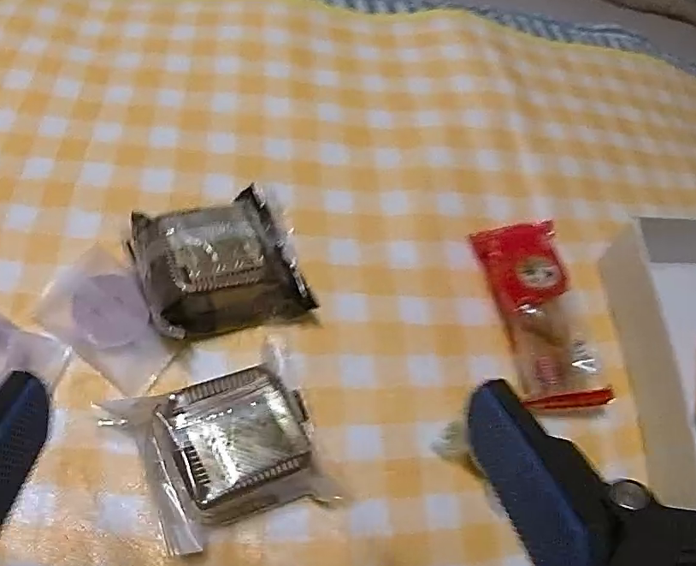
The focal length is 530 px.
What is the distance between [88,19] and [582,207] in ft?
1.405

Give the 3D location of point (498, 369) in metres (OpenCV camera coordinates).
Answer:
(0.088, 0.051, 0.309)

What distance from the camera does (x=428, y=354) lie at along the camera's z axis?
30.6 cm

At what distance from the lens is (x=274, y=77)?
394 mm

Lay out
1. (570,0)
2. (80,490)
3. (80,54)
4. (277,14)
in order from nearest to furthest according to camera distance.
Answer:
(80,490), (80,54), (277,14), (570,0)

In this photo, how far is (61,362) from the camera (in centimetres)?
24.5

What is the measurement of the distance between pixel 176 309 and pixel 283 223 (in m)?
0.099

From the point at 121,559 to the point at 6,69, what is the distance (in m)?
0.342

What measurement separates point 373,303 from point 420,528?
5.08 inches

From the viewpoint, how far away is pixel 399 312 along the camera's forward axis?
31.6 centimetres

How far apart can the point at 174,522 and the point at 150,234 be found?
0.482 ft

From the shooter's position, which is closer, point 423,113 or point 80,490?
point 80,490

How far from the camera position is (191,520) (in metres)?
0.227

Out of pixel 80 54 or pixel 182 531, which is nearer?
pixel 182 531

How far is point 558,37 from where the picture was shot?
0.516 m

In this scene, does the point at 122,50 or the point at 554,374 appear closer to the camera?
the point at 554,374

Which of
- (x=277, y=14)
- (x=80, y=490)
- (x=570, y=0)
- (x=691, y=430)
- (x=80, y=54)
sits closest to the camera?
(x=80, y=490)

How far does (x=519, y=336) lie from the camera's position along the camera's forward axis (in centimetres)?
31.1

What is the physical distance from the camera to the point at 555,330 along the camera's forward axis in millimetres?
315

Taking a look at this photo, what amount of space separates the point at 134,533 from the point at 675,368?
301 mm

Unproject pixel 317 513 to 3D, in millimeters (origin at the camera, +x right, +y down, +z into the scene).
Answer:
(-11, 111, 247)

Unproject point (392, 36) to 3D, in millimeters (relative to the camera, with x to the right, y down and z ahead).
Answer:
(45, -217, 454)

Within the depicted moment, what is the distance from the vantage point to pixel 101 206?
0.988 feet
